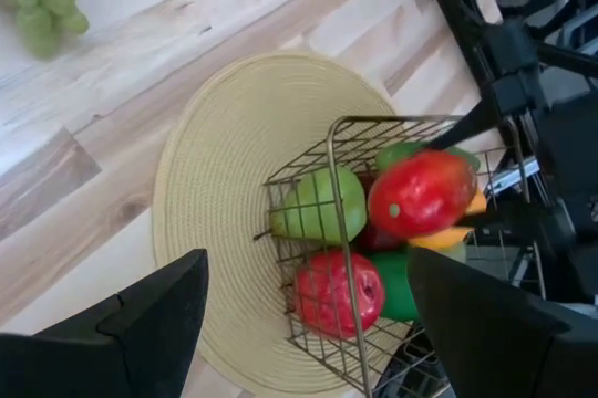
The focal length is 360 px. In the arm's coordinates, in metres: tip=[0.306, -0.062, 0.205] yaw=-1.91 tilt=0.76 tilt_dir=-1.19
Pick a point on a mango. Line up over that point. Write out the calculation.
Mango: pixel (422, 191)
Spot straight below the gripper: (132, 255)
Gap right in the picture ≈ 0.141 m
Gap up in the picture ≈ 0.041 m
Picture right, in the arm's axes = (cos(yaw), sin(yaw)) = (cos(-1.91), sin(-1.91)) = (-0.333, -0.943)
Picture up, in the arm's axes = (-sin(yaw), cos(yaw)) = (0.943, -0.333)
Move = gap right * picture right + gap up * picture up = 0.141 * (-0.333, -0.943) + 0.041 * (0.943, -0.333) = (-0.008, -0.147) m
Target = tip + move = (0.306, -0.062) + (-0.008, -0.147) = (0.298, -0.209) m
Distance to move = sqrt((-0.008)^2 + (-0.147)^2) = 0.147 m
Lined up already (within 0.02 m)? 0.147 >= 0.02, so no
